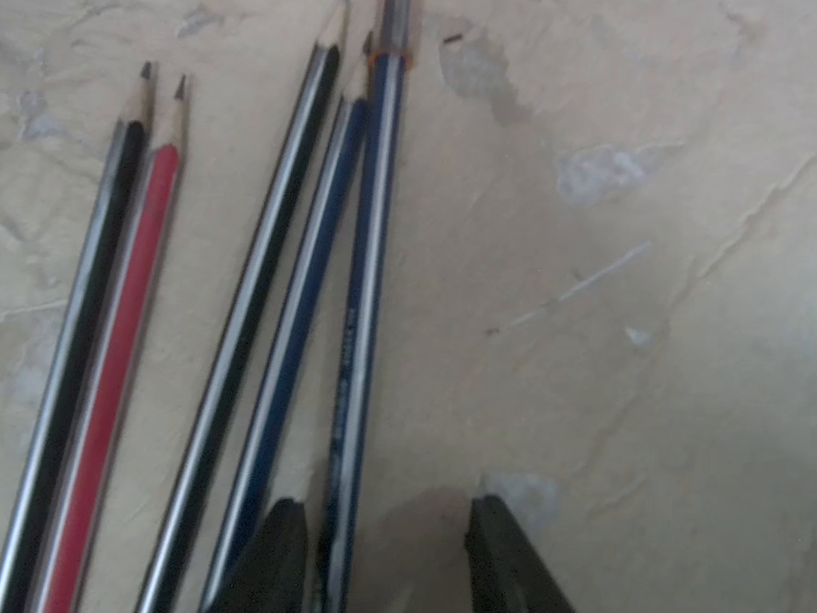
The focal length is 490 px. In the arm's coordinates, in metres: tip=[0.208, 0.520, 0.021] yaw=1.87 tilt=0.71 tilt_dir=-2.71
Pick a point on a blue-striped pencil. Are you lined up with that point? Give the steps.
Blue-striped pencil: pixel (372, 279)
Going straight down, the gripper lands at: (393, 526)
Gap right in the image ~ -0.004 m
Gap up in the image ~ 0.047 m
Image right, in the arm's axes = (cos(yaw), sin(yaw)) = (cos(1.87), sin(1.87)) = (-0.295, 0.956)
Image up, in the arm's axes = (-sin(yaw), cos(yaw)) = (-0.956, -0.295)
Move = gap right * image right + gap up * image up = -0.004 * (-0.295, 0.956) + 0.047 * (-0.956, -0.295) = (-0.044, -0.018) m
Goal = tip + move = (0.208, 0.520) + (-0.044, -0.018) = (0.164, 0.502) m
Distance to move = sqrt((-0.044)**2 + (-0.018)**2) = 0.048 m
Lined up (within 0.02 m)? 0.048 >= 0.02, so no
